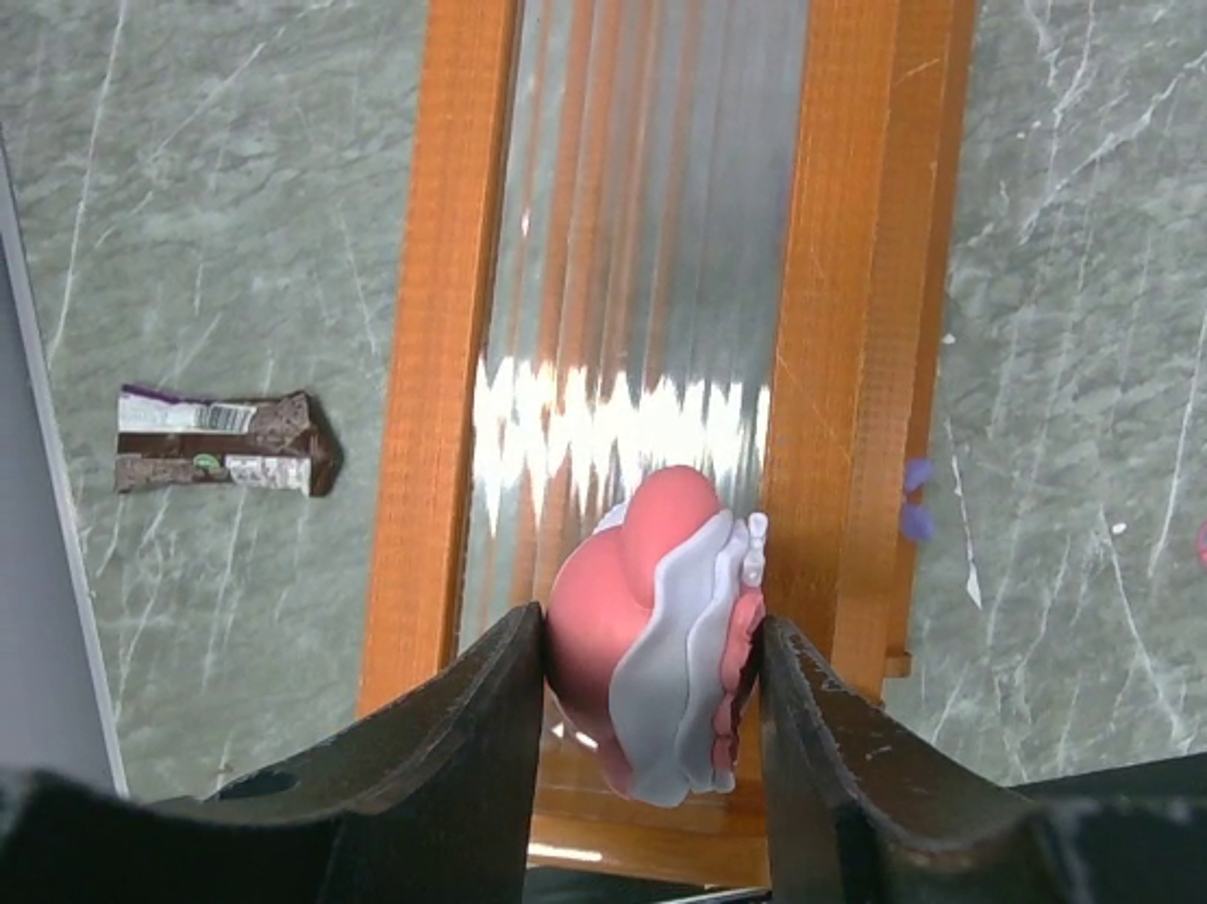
I'd like to know the width of the pink toy at pixel (655, 609). Answer in centimeters. Leave out the unit.

3.3

Depth reading at the pink toy at pixel (655, 609), in centimeters? Leave out the unit.

12.9

Give me the longest visible dimension of the pink toy at pixel (655, 609). Answer in centimeters. Leave out the unit.

5.5

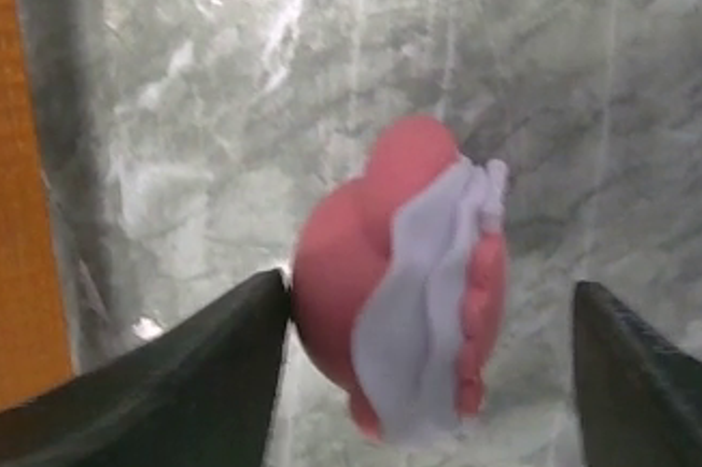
Depth reading at the pink toy at pixel (399, 270), in centimeters? Leave out the unit.

12.7

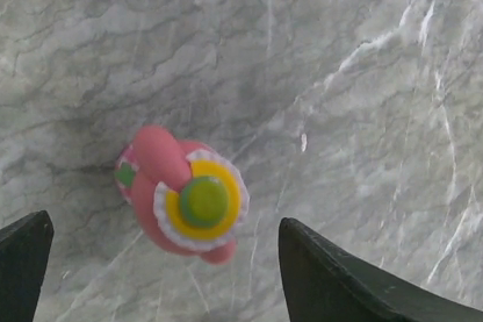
Depth reading at the pink-red toy at pixel (186, 193), in centimeters? Leave out the unit.

14.7

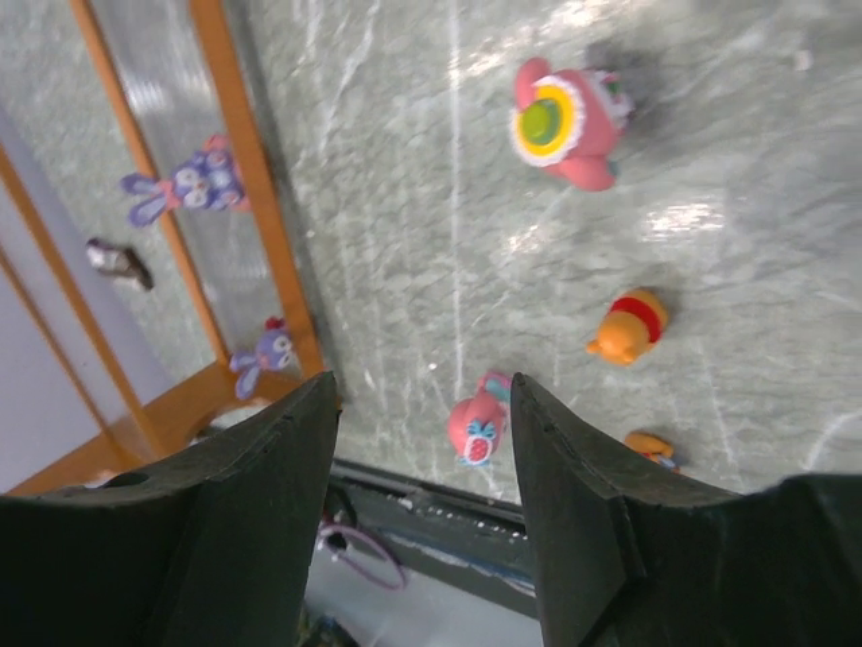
Depth reading at the orange toy at pixel (633, 326), in centimeters? Leave out the unit.

25.0

